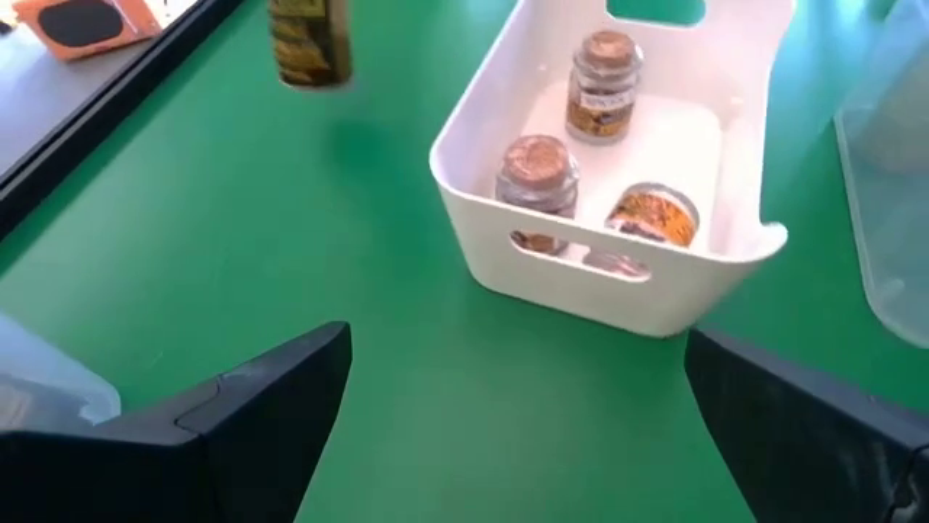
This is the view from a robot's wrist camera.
The estimate for the length of the small spice jar at <607, 57> is 6.4 centimeters.
